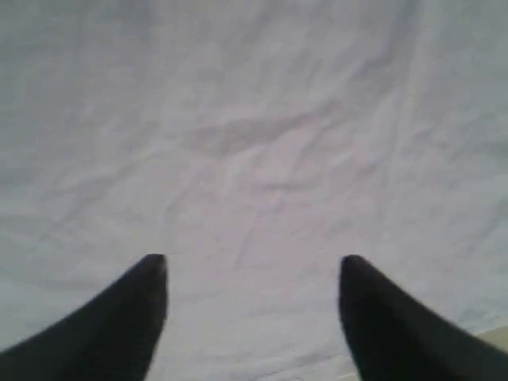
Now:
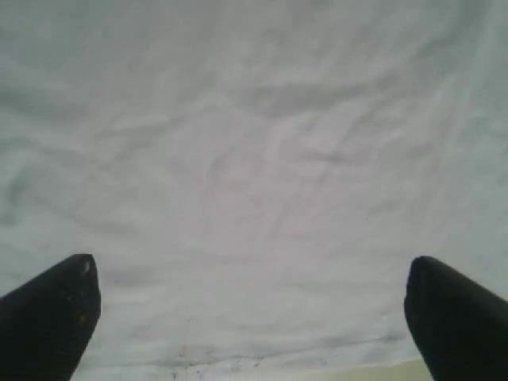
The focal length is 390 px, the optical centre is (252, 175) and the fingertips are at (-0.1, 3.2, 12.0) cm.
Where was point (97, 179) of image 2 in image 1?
[50, 239]
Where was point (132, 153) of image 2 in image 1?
[83, 208]
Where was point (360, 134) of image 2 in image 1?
[310, 160]
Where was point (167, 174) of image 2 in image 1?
[121, 224]
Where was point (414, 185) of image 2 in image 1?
[366, 201]
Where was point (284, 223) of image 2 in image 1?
[247, 254]
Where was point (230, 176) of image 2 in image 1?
[187, 217]
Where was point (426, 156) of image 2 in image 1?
[375, 173]
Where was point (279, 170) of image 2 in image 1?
[235, 205]
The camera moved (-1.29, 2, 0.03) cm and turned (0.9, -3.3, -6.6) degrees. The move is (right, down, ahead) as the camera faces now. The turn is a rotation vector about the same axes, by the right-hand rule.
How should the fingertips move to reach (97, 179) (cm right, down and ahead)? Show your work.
In image 1: (50, 239)
Lens distortion: small
Without the rotation = (50, 239) rotated by (-0.9, 3.3, 6.6) degrees = (71, 222)
Disparity in y = 222 - 179 = 43 px
Pixels from centre = 222 - 175 = 47 px
Depth = (focal length * move down - pixels from centre * move ahead) / disparity = (390 * 2 - 47 * 0.03) / 43 = (780 - 1.41) / 43 = 778.59 / 43 = 18.1 cm
Right of the camera = (x - centre x) * depth / focal length = (97 - 252) * 18.1 / 390 = -7.2 cm
Down from the camera = (y - centre y) * depth / focal length = (179 - 175) * 18.1 / 390 = 0.2 cm
Offset = (right, down, depth) - fingertips = (-7.2, 0.2, 18.1) - (-0.1, 3.2, 12.0) = (-7.1, -3.0, 6.1) cm
If I closed now, would that point be between the fingertips? no
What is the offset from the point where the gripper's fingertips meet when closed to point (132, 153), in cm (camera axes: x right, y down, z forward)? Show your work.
In image 1: (83, 208)
Lens distortion: small
Without the rotation = (83, 208) rotated by (-0.9, 3.3, 6.6) degrees = (106, 195)
Disparity in y = 195 - 153 = 42 px
Pixels from centre = 195 - 175 = 20 px
Depth = (focal length * move down - pixels from centre * move ahead) / disparity = (390 * 2 - 20 * 0.03) / 42 = (780 - 0.6) / 42 = 779.4 / 42 = 18.6 cm
Right of the camera = (x - centre x) * depth / focal length = (132 - 252) * 18.6 / 390 = -5.7 cm
Down from the camera = (y - centre y) * depth / focal length = (153 - 175) * 18.6 / 390 = -1.0 cm
Offset = (right, down, depth) - fingertips = (-5.7, -1.0, 18.6) - (-0.1, 3.2, 12.0) = (-5.6, -4.2, 6.6) cm
If I closed now, would that point be between the fingertips? no
